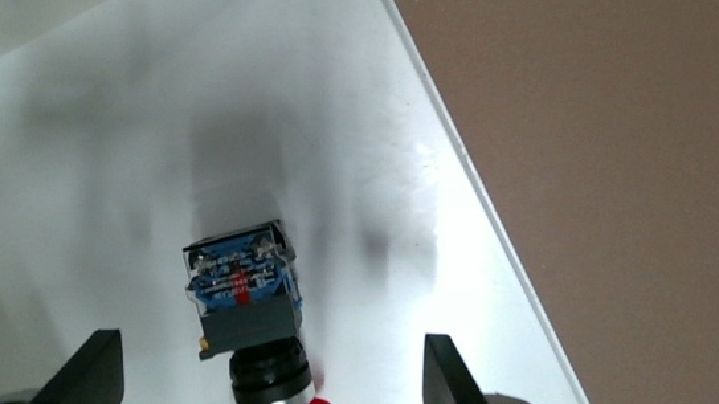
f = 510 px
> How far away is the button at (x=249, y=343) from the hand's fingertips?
2.2 centimeters
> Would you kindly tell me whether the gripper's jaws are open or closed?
Open, with a gap between them
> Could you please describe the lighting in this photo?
The lighting is uneven, with a bright glare on the white surface and soft shadows elsewhere.
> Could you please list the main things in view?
Clear-ended electrical part with a black collar and a bit of red, white surface, brown area, two black gripper jaws
